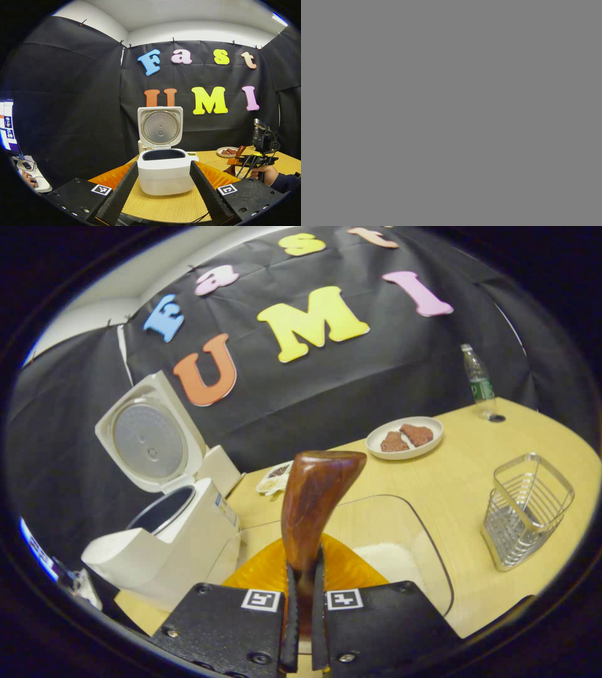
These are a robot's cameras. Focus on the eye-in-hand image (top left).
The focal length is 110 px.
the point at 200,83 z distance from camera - 96.6 cm.
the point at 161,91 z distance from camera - 107.2 cm.
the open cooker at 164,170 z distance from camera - 28.7 cm.
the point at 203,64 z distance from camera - 95.4 cm.
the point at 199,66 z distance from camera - 96.7 cm.
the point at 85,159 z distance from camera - 71.8 cm.
